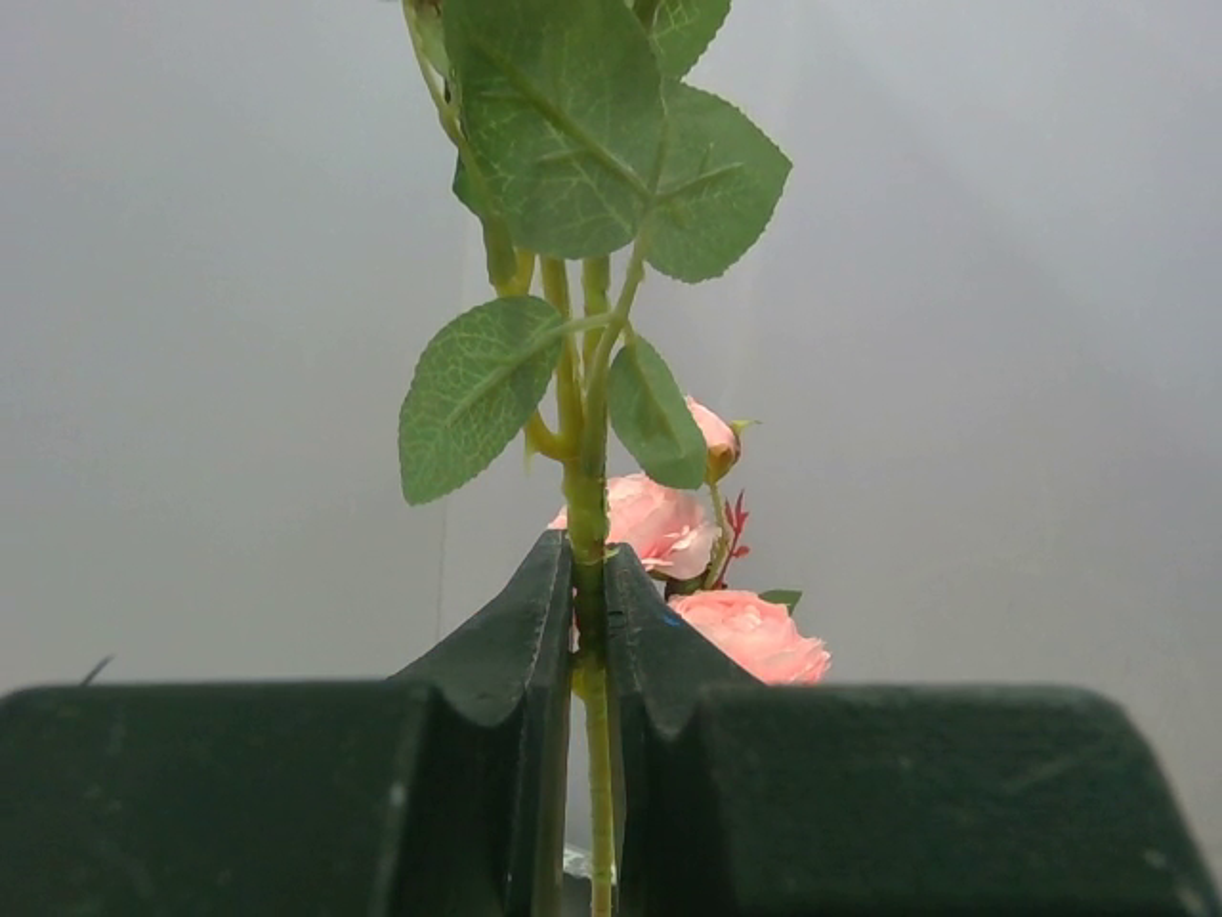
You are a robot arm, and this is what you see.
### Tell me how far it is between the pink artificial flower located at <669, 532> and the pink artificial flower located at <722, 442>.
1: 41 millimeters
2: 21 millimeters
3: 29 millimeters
1

